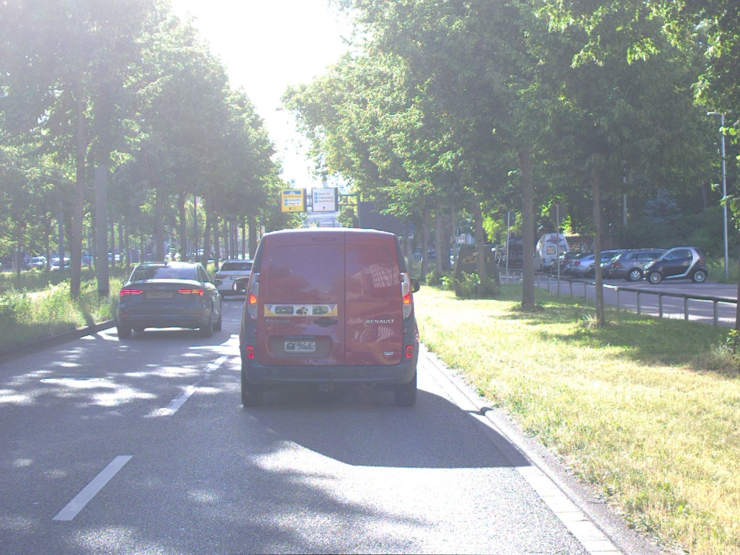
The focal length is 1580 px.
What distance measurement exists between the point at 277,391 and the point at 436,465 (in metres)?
3.78

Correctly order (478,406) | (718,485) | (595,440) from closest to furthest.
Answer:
(718,485)
(595,440)
(478,406)

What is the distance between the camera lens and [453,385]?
60.0 feet

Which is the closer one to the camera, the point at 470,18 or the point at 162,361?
the point at 162,361

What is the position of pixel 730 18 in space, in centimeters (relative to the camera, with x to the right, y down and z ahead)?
(454, -324, 1999)

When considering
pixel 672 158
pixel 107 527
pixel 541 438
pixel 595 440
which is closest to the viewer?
pixel 107 527

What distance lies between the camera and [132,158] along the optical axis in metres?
40.4

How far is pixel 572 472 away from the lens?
35.4 feet

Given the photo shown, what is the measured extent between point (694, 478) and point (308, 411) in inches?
231

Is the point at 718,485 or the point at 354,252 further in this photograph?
the point at 354,252

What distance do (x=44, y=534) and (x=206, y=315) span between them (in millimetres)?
19255

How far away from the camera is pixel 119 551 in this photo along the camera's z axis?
8.10 meters

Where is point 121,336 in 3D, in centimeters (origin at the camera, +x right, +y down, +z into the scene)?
(-455, 106, 2891)

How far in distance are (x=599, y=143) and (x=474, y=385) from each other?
11.2m

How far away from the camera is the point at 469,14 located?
37.7 meters

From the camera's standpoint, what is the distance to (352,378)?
14.6m

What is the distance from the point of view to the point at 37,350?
24072 millimetres

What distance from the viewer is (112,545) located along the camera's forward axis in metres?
8.26

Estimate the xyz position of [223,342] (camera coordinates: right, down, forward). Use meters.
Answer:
(-2.52, 1.10, 27.13)

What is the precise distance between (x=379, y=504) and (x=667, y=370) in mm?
9262

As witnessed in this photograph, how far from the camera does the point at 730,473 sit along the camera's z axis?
1020 cm

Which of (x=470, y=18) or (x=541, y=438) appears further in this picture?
(x=470, y=18)

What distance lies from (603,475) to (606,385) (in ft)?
20.3
